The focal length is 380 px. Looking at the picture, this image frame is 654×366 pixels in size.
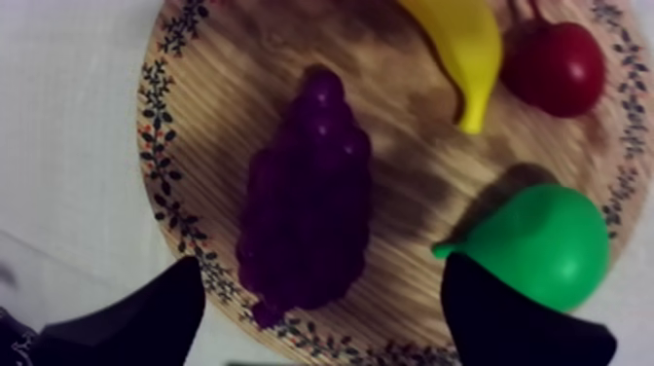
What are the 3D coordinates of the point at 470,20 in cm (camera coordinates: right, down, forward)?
(5.7, -7.1, 14.6)

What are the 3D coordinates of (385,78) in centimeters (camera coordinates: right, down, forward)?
(2.4, -5.2, 18.0)

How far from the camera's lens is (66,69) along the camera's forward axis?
19.8 cm

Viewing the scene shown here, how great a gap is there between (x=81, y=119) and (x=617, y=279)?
1.221ft

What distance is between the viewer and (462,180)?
0.19 metres

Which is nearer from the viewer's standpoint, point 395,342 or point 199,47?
point 199,47

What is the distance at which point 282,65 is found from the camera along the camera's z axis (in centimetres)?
18.5

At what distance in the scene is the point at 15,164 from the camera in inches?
8.86

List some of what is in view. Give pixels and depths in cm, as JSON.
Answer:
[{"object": "green pear", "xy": [545, 243], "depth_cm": 14.4}, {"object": "round wooden board", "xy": [408, 156], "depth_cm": 19.0}, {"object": "banana", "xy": [462, 50], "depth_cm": 15.0}, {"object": "small red fruit", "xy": [555, 64], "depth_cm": 13.1}]

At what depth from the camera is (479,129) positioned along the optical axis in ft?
0.56

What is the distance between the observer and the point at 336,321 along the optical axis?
22.3cm

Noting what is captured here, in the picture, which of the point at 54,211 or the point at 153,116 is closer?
the point at 153,116

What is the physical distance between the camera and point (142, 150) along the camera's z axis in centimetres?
20.4

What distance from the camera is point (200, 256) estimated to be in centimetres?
21.6

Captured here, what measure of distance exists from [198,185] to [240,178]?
1.07 inches

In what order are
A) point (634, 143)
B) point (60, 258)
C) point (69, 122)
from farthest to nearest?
point (60, 258)
point (69, 122)
point (634, 143)

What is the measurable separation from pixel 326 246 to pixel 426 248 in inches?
2.69

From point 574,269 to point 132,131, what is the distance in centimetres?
24.8
